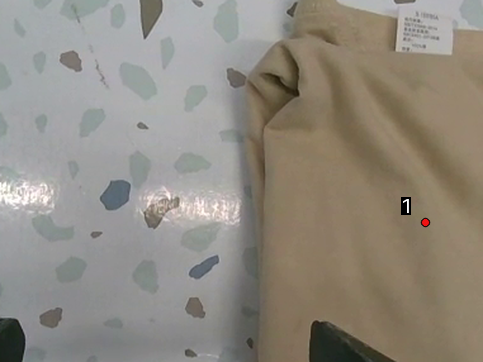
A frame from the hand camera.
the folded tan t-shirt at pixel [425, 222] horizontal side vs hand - right
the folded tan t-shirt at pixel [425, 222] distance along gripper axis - 8 centimeters
